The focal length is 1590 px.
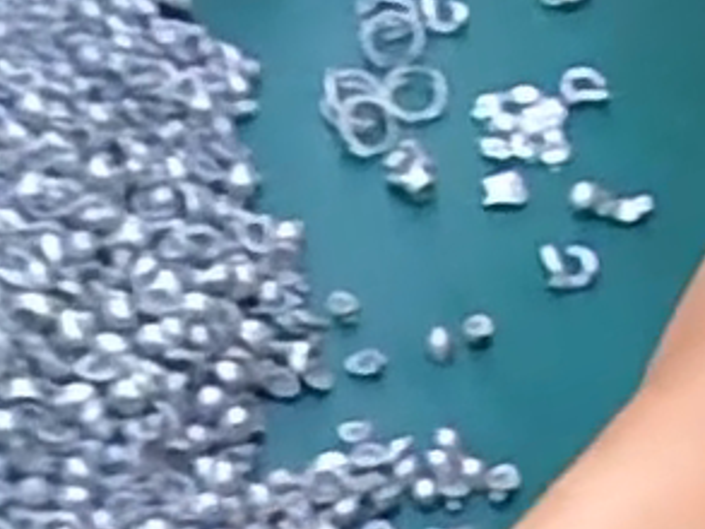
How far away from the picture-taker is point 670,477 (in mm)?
323

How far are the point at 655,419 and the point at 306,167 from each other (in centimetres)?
20.6

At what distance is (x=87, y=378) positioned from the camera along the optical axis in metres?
0.441

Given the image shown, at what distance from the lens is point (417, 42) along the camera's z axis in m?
0.545

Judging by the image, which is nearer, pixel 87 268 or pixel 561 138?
pixel 87 268

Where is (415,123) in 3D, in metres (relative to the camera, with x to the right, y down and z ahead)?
(0.021, -0.046, 0.524)

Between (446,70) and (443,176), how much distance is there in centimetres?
4.4

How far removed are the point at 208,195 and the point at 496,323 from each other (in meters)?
0.100

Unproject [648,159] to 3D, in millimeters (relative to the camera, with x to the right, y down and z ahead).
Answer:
(95, -34, 509)

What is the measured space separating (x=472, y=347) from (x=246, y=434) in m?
0.072

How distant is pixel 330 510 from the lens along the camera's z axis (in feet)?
1.419

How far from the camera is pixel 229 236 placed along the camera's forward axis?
489mm

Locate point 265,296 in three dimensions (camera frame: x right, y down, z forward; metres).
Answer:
(-0.026, 0.010, 0.476)

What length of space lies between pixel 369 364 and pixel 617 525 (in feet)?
0.514

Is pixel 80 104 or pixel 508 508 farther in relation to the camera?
pixel 80 104

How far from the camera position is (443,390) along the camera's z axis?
45.9cm

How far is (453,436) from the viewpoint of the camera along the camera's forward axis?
0.445 m

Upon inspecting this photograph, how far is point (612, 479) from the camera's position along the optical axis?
328 mm

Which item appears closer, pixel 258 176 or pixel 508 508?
pixel 508 508

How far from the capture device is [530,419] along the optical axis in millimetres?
449
